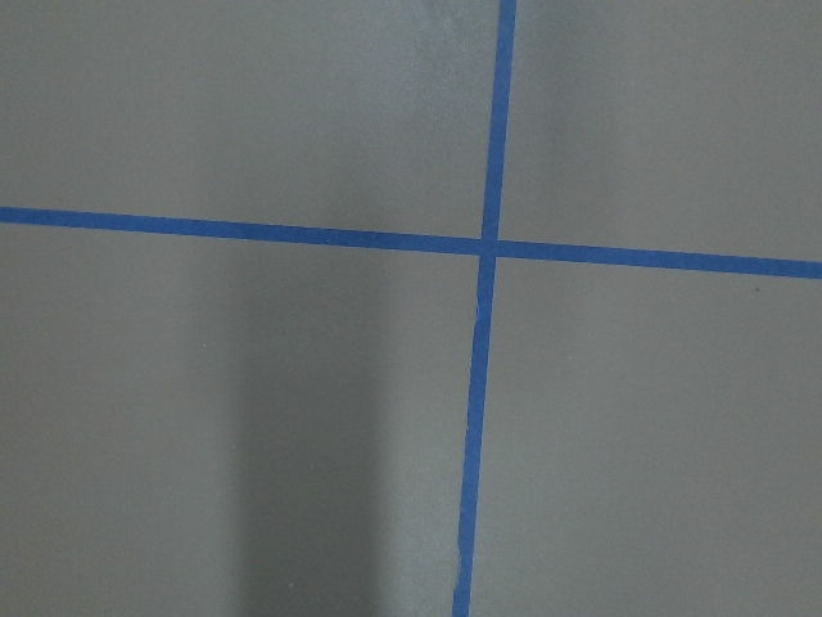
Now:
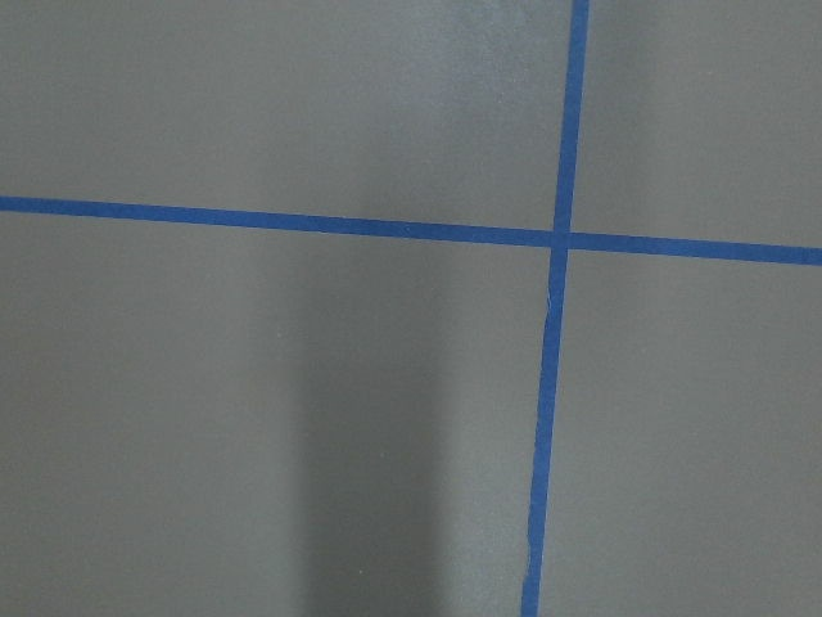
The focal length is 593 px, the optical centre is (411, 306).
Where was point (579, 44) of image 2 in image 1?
[506, 53]
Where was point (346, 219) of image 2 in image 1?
[273, 226]
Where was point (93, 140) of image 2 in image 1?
[7, 143]
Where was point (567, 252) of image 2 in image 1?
[495, 260]
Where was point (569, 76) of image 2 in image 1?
[496, 85]
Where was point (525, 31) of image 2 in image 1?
[453, 39]
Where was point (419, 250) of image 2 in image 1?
[348, 257]
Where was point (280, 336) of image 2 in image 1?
[207, 345]
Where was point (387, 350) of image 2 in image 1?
[316, 359]
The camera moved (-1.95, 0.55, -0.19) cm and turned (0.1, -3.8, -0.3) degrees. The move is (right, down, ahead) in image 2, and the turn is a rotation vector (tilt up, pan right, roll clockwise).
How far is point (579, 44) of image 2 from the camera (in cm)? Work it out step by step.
Match in image 1: (506, 53)
Lens distortion: small
Without the rotation = (506, 53) rotated by (-0.1, 3.8, 0.3) degrees = (548, 52)
Parallax in x = 548 - 579 = -31 px
Pixels from centre = 548 - 411 = 137 px
Depth = (focal length * move right - pixels from centre * move ahead) / parallax = (593 * (-1.95) - 137 * (-0.19)) / (-31) = (-1156.35 - (-26.03)) / (-31) = -1130.32 / (-31) = 36.5 cm
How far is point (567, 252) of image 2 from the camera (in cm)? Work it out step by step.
Match in image 1: (495, 260)
Lens distortion: small
Without the rotation = (495, 260) rotated by (-0.1, 3.8, 0.3) degrees = (536, 261)
Parallax in x = 536 - 567 = -31 px
Pixels from centre = 536 - 411 = 125 px
Depth = (focal length * move right - pixels from centre * move ahead) / parallax = (593 * (-1.95) - 125 * (-0.19)) / (-31) = (-1156.35 - (-23.75)) / (-31) = -1132.6 / (-31) = 36.5 cm
